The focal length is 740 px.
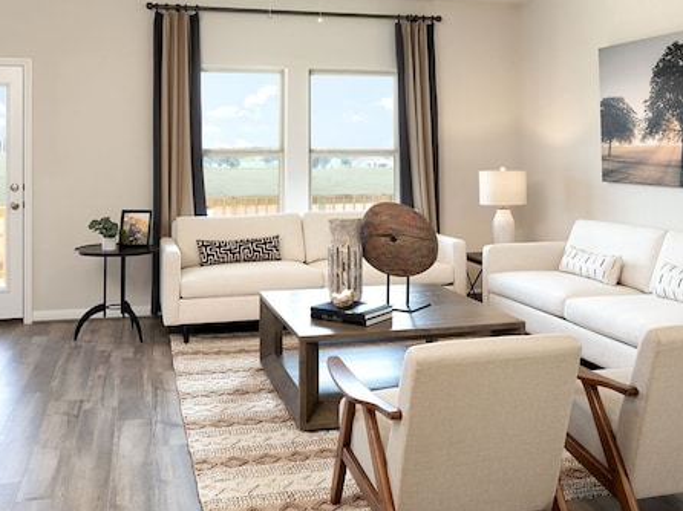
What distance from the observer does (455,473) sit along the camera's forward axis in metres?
2.17

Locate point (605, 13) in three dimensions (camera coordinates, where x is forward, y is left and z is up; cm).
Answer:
(546, -195, 179)

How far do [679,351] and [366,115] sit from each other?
180 inches

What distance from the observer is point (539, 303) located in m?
4.78

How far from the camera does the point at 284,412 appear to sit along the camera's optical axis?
3.70 m

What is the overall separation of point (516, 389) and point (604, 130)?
3912 millimetres

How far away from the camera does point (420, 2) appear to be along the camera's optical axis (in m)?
6.38

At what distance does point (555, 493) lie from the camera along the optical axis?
7.61ft

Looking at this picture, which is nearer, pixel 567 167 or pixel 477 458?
pixel 477 458

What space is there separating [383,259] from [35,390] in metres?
2.02

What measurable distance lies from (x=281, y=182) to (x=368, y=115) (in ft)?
3.22

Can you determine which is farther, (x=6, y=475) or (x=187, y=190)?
(x=187, y=190)

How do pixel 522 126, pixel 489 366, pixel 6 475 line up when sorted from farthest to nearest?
pixel 522 126 → pixel 6 475 → pixel 489 366

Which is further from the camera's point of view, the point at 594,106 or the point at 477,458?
the point at 594,106

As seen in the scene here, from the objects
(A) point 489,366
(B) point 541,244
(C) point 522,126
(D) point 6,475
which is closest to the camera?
(A) point 489,366

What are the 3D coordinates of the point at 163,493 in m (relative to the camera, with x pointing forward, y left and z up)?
(2.80, 0.67, -0.89)

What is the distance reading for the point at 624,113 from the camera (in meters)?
5.29

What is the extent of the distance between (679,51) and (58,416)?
4.24 m

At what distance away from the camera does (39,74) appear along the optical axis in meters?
5.61

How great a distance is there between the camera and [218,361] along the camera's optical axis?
4597 millimetres

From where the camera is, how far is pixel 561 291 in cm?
466

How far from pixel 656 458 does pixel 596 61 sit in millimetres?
3982

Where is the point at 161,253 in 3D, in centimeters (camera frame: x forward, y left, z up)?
(539, 132, 2)
